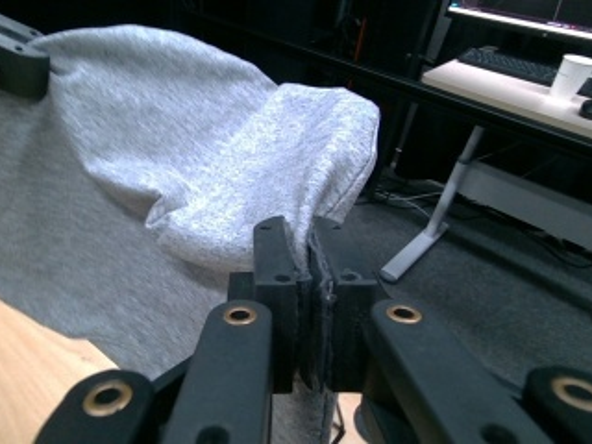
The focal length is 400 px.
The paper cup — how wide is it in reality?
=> 6.8cm.
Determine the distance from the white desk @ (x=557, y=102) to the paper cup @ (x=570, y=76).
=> 6.9cm.
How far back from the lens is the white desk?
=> 99.8cm.
